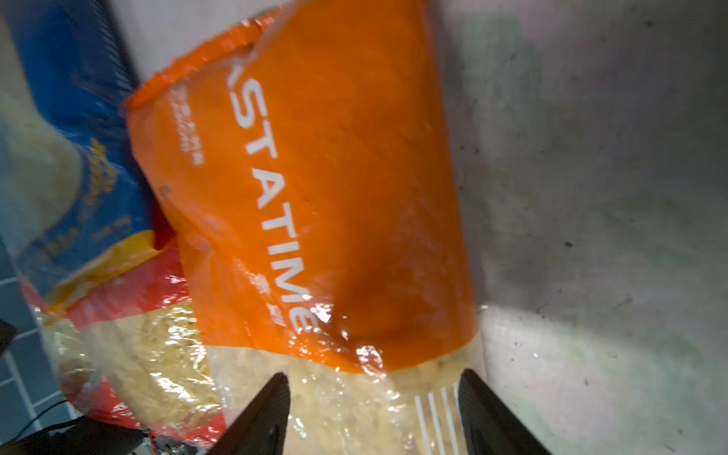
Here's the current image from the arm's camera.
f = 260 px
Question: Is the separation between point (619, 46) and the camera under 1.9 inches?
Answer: No.

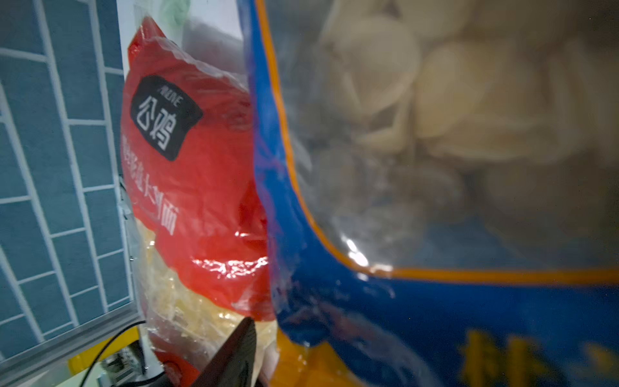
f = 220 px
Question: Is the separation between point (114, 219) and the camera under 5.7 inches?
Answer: No.

